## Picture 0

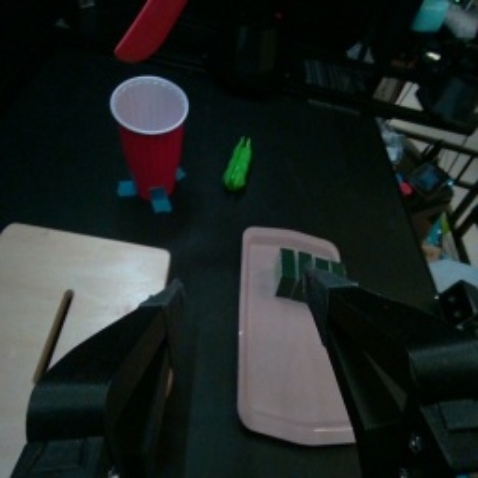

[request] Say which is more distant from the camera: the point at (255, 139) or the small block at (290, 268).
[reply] the point at (255, 139)
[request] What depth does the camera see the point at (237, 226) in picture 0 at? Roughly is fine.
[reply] approx. 47 centimeters
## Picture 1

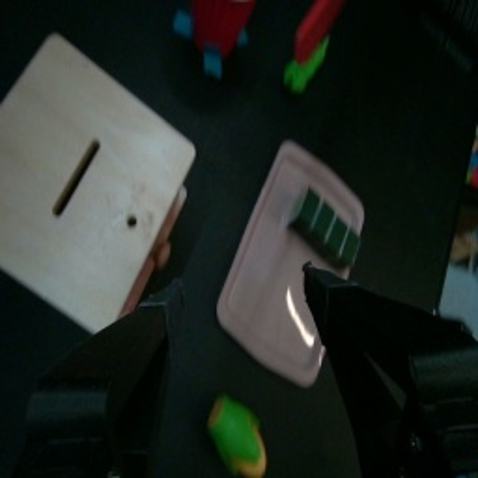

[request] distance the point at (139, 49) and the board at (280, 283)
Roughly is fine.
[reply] approx. 31 centimeters
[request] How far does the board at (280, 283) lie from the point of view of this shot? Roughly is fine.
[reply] approx. 40 centimeters
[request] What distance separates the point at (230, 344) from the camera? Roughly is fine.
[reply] approx. 38 centimeters
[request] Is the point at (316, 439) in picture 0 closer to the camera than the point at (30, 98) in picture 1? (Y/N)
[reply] N
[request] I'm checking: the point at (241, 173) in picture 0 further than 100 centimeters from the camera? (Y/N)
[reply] N
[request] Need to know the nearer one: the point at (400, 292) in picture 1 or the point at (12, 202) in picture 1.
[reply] the point at (12, 202) in picture 1
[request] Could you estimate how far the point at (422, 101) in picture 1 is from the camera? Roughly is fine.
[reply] approx. 52 centimeters
